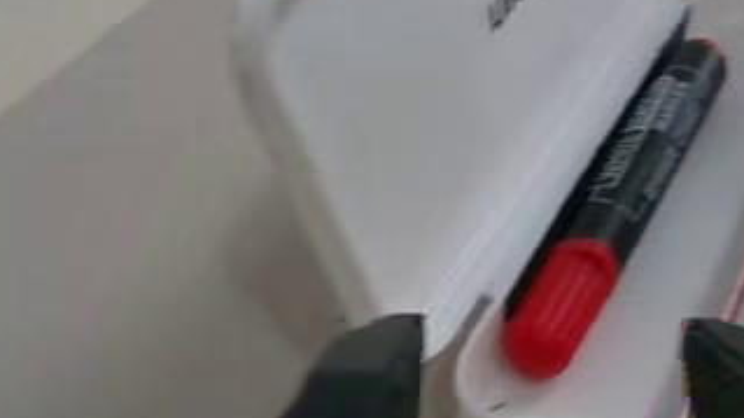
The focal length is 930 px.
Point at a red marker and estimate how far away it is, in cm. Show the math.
Location: (574, 283)
Endpoints: (584, 190), (647, 226)
Span in pixels = √((647 - 584)² + (226 - 190)²) = 73 px
Physical span ≈ 1.7 cm
Distance = focal length × physical span / span in pixels = 930 × 1.7 / 73 = 21.7 cm
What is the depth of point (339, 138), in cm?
15.8
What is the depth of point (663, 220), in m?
0.23
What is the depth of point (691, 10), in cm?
27.6
